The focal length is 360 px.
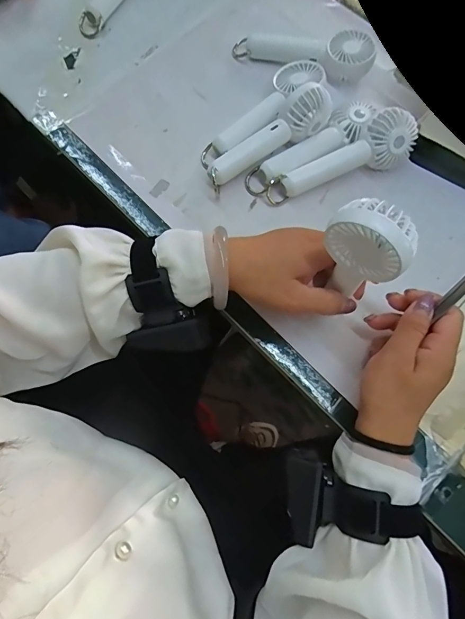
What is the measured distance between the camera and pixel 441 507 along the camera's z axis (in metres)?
0.310

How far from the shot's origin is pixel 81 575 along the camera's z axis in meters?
0.190

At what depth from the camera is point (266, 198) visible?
0.395 metres

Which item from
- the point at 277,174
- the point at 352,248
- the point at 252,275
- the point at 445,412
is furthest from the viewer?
the point at 277,174

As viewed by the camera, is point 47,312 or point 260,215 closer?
point 47,312

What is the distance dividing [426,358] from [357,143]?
0.235 m

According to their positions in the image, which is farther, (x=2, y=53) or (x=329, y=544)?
(x=2, y=53)

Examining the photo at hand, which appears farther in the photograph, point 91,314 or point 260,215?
point 260,215

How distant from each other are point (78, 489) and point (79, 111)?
41.2 cm

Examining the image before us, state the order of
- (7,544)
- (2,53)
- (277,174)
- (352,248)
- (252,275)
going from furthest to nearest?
(2,53), (277,174), (252,275), (352,248), (7,544)

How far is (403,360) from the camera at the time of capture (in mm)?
274

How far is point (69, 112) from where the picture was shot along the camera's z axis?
1.405ft

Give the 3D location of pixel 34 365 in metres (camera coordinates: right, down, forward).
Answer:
(-0.175, 0.050, 0.323)

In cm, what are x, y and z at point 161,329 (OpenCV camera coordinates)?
(-6.2, 1.8, 31.9)

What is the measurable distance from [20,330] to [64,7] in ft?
1.456

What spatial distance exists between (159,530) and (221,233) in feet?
0.738

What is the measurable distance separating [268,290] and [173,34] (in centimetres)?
39.6

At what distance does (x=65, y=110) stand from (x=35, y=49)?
0.102 m

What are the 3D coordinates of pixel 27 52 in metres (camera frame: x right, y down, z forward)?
(-0.252, -0.317, 0.450)

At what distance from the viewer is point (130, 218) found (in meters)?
0.390

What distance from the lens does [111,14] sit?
1.525ft

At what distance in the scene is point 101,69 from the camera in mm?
452

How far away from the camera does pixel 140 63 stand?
0.450m
